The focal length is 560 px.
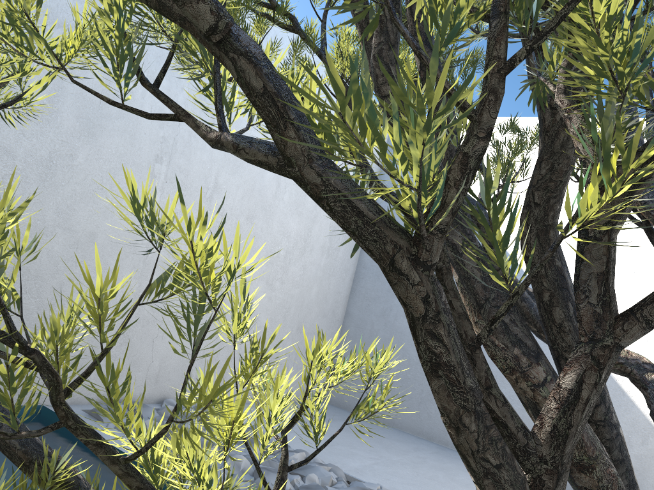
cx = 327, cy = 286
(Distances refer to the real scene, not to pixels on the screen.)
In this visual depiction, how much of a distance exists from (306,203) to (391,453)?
2.01 metres

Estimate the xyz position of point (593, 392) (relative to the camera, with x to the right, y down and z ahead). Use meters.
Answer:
(0.11, 0.04, 0.23)

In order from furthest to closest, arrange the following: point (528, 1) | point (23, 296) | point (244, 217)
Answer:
point (244, 217) > point (23, 296) > point (528, 1)

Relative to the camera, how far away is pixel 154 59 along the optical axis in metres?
3.18

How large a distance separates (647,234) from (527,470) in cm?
115

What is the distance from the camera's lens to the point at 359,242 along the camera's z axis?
0.71 ft

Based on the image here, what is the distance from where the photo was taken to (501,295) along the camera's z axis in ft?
1.65

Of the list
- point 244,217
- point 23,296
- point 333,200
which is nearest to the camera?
point 333,200

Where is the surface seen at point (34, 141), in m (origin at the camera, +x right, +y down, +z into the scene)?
(-1.42, -0.70, 2.74)

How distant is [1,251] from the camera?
0.22m

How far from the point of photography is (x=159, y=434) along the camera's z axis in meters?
0.28

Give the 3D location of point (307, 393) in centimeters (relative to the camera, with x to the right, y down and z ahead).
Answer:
(-1, 8, 41)

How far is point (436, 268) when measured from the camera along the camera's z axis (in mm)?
234

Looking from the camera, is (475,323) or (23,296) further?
(23,296)

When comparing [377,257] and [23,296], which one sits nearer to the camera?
[377,257]

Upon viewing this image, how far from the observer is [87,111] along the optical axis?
2.92 metres

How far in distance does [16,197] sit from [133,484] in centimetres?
283

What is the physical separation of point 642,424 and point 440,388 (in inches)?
167

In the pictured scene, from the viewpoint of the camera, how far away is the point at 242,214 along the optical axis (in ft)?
13.0

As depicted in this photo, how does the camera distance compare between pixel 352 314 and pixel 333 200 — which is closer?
pixel 333 200

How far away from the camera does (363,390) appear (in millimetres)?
5021

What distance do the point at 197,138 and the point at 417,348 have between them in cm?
353

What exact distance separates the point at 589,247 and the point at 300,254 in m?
4.35
